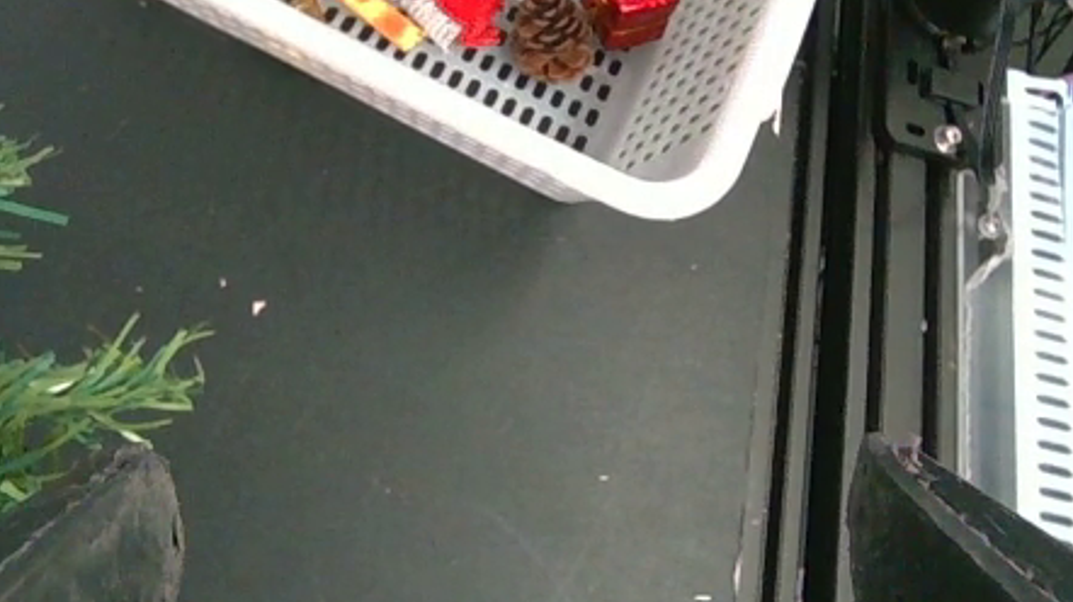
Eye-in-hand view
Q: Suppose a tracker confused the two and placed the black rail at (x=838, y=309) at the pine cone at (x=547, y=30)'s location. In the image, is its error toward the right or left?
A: left
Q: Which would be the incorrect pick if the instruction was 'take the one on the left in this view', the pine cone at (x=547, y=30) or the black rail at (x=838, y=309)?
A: the black rail
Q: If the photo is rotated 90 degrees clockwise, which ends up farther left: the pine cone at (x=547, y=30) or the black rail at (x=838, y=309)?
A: the black rail
